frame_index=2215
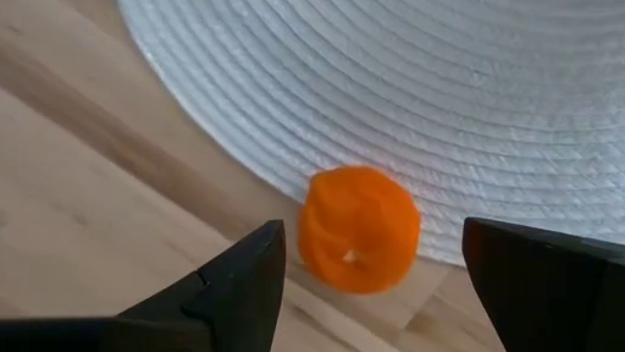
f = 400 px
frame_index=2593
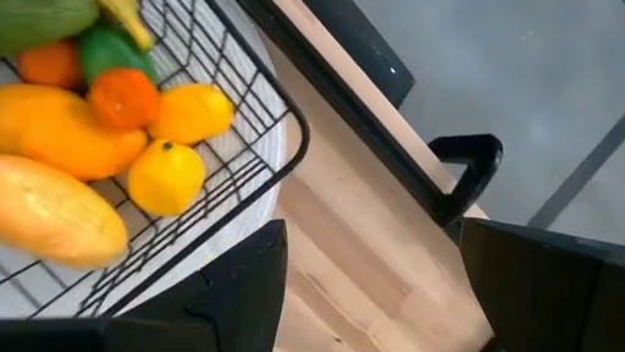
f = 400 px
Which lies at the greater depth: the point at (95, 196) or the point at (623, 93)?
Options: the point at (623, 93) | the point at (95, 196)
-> the point at (623, 93)
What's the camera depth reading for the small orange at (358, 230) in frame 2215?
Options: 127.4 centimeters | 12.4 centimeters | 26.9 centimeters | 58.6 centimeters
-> 12.4 centimeters
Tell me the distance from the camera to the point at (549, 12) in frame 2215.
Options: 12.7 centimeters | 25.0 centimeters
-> 12.7 centimeters
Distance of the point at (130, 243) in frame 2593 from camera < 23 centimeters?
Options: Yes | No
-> No
